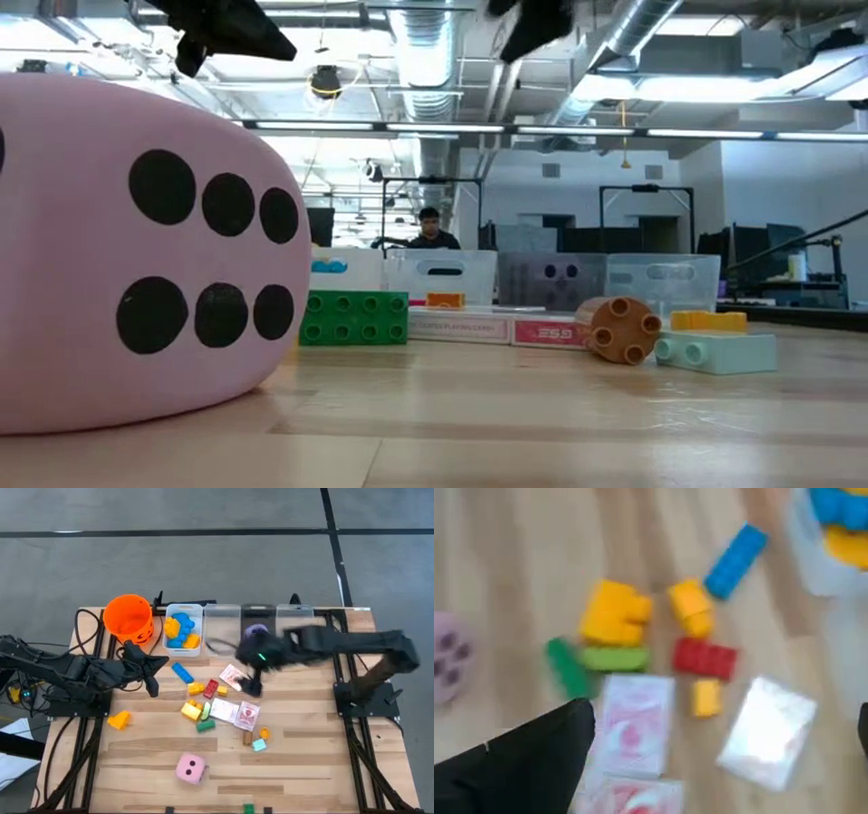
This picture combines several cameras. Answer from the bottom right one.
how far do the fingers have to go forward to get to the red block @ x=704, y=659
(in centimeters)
24.4 cm more.
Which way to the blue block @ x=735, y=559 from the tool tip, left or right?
The answer is right.
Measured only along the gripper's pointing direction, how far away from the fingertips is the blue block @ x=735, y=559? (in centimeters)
Around 32.5 cm to go.
